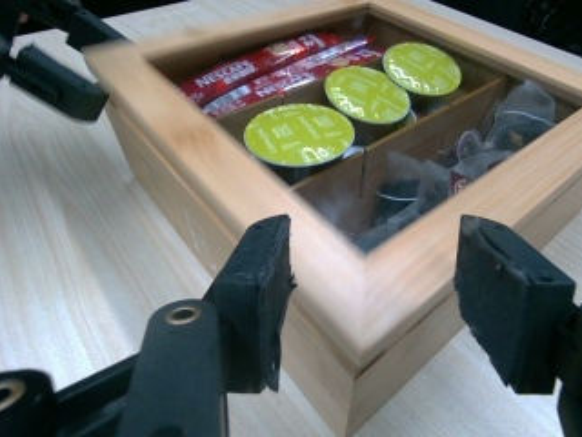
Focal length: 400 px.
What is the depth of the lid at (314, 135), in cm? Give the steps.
True size: about 5.3 cm
Edges: (244, 135), (353, 135)
Size in pixels = 353 - 244 = 109 px
Depth = focal length * true size / size in pixels = 400 * 5.3 / 109 = 19.4 cm
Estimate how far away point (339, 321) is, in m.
0.117
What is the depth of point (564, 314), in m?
0.069
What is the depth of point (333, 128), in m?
0.194
